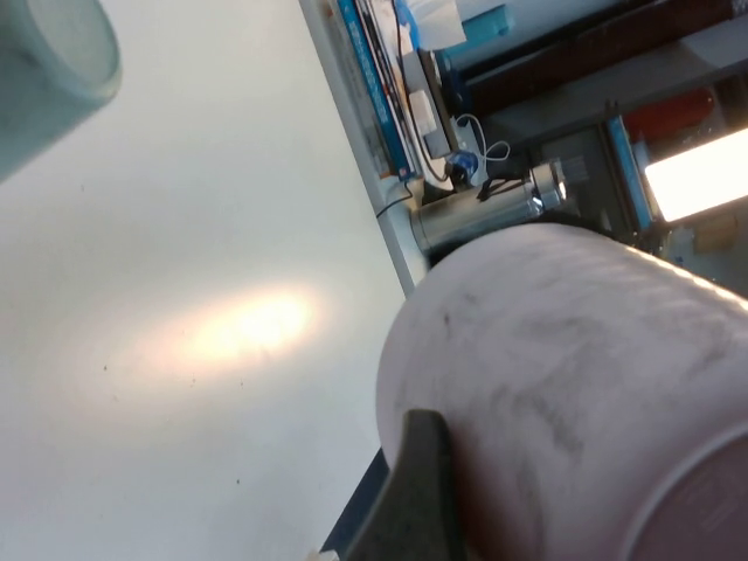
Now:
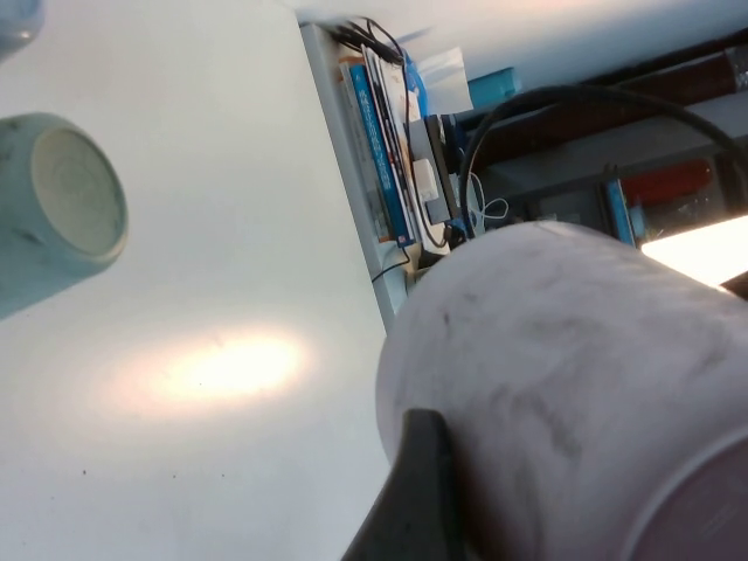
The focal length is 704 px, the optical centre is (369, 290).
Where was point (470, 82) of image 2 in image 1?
[464, 23]
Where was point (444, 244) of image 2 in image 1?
[446, 179]
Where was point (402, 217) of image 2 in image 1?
[401, 150]
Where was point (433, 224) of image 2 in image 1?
[433, 158]
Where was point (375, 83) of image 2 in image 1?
[364, 13]
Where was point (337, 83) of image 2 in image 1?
[327, 18]
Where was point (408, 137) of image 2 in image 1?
[402, 70]
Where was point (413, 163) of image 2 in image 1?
[409, 95]
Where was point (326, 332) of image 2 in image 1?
[334, 260]
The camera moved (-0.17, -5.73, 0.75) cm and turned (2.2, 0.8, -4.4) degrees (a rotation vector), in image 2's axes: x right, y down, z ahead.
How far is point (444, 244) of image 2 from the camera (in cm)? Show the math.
Same point in image 1: (446, 179)
Lens distortion: small
Without the rotation = (446, 179) rotated by (-2.2, -0.8, 4.4) degrees = (443, 212)
Shift in y = 212 - 244 = -32 px
Pixels from centre = 212 - 290 = -78 px
Depth = (focal length · move down - pixels from centre · move ahead) / shift = (704 · (-5.73) - (-78) · 0.75) / (-32) = (-4033.92 - (-58.5)) / (-32) = -3975.42 / (-32) = 124.2 cm
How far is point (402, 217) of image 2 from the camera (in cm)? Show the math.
Same point in image 1: (401, 150)
Lens distortion: small
Without the rotation = (401, 150) rotated by (-2.2, -0.8, 4.4) degrees = (401, 180)
Shift in y = 180 - 217 = -37 px
Pixels from centre = 180 - 290 = -110 px
Depth = (focal length · move down - pixels from centre · move ahead) / shift = (704 · (-5.73) - (-110) · 0.75) / (-37) = (-4033.92 - (-82.5)) / (-37) = -3951.42 / (-37) = 106.8 cm
